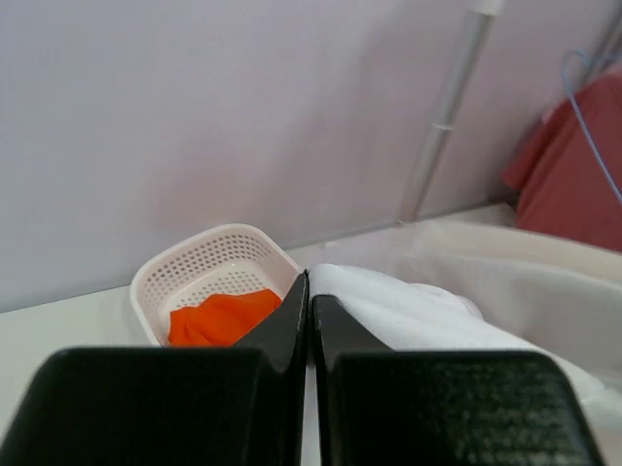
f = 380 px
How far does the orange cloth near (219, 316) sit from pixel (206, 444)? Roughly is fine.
58 cm or so.
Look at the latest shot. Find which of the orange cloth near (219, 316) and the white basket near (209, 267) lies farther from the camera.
The white basket, I'd say.
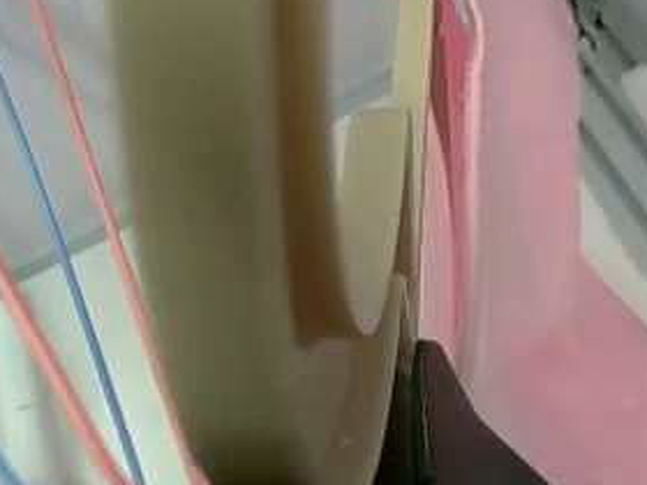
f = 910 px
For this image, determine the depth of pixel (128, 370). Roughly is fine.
Approximately 68 cm.
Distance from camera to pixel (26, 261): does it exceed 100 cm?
no
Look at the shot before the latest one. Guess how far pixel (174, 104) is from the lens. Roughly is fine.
Its depth is about 51 cm.
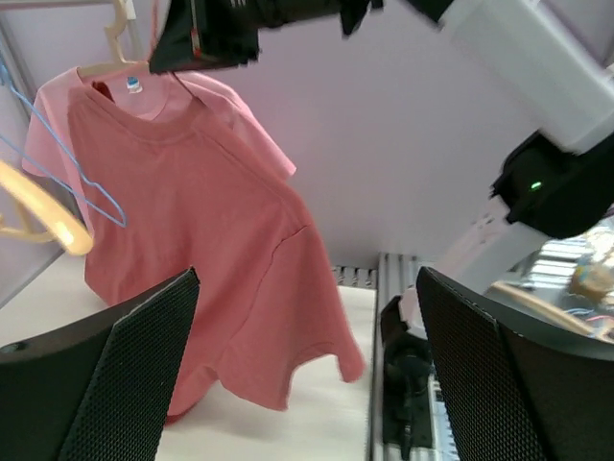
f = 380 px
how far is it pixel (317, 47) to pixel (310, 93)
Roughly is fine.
Looks like 8 cm.
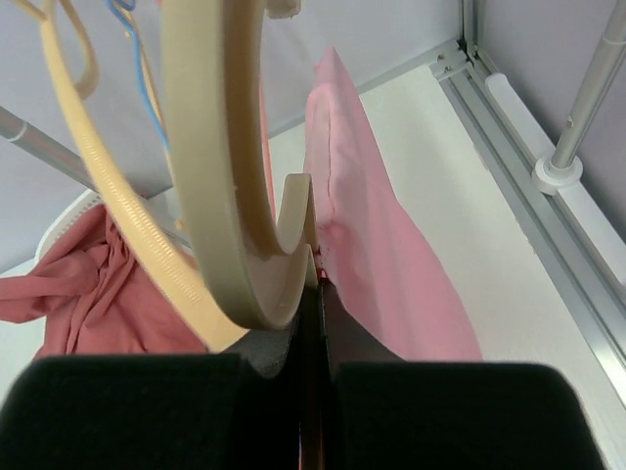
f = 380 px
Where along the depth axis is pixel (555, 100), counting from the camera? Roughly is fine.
Pixel (555, 100) sits about 51 cm away.
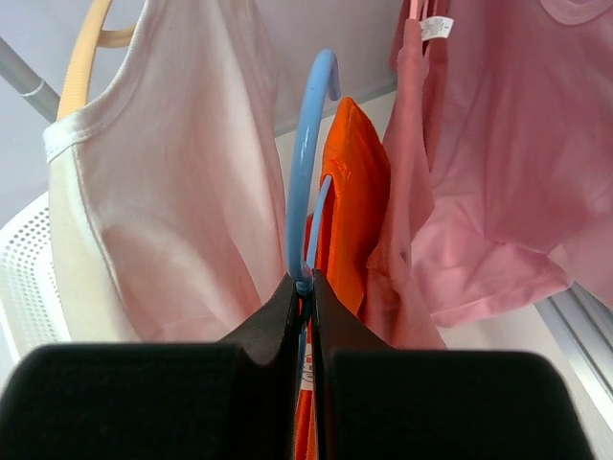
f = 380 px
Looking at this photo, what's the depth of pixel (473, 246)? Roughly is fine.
51 cm.
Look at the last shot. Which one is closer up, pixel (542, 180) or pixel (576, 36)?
Pixel (576, 36) sits closer.
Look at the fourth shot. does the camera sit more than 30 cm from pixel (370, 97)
yes
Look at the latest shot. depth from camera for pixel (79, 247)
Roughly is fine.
It's about 20 cm away.
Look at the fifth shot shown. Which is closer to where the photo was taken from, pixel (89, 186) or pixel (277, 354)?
Pixel (277, 354), I think.
